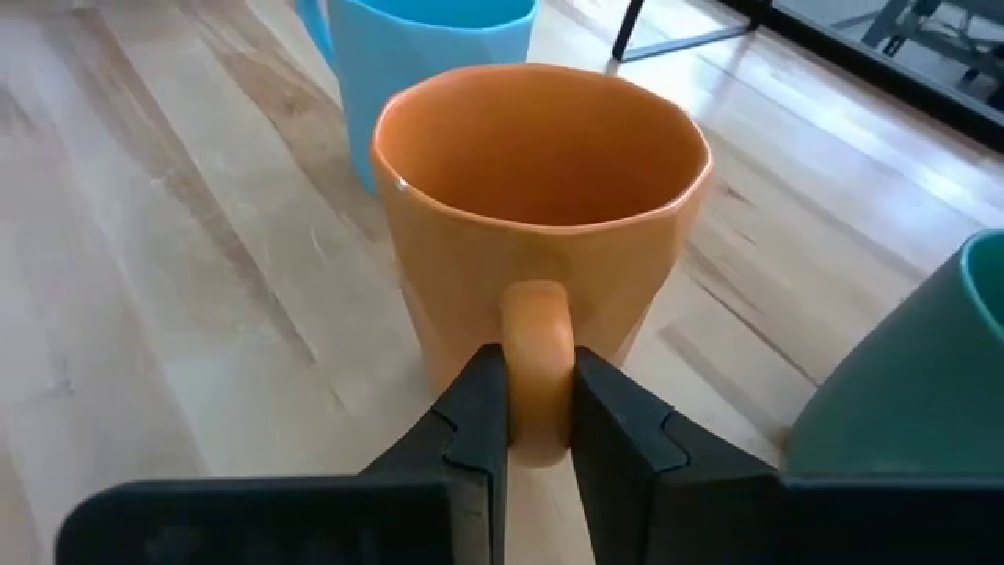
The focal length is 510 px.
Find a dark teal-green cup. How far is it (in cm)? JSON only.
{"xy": [901, 416], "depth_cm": 14.3}
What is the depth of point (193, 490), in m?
0.033
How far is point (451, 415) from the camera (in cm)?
7.1
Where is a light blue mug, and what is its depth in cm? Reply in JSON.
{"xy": [392, 41], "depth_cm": 18.3}
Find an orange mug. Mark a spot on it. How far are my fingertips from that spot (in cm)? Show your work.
Where the fingertips would meet: pixel (548, 369), depth ≈ 10.9 cm
Orange mug: pixel (542, 165), depth ≈ 16.4 cm
Forward = object depth - fingertip depth = 16.4 - 10.9 = 5.5 cm
Right of the fingertips ≈ 0.3 cm
Down from the fingertips ≈ -5.6 cm
Straight-line distance = √(forward² + right² + down²) = √(5.5² + 0.3² + (-5.6)²) = 7.9 cm
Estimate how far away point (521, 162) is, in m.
0.164
